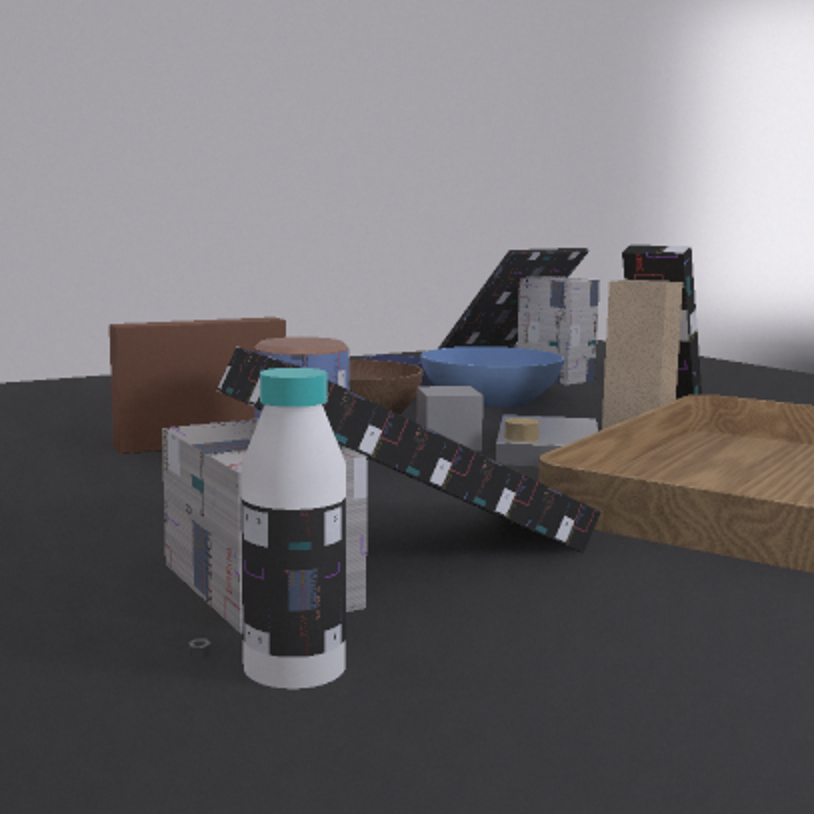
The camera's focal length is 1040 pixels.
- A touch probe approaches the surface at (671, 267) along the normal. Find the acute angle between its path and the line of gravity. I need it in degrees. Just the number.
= 70
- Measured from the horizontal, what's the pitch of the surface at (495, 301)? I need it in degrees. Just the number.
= 48
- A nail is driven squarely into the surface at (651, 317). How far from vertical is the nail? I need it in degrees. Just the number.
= 90
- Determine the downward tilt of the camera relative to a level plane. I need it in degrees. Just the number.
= 11
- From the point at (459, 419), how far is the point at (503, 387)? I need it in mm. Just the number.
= 193
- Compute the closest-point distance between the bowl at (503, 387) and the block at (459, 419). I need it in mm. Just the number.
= 126
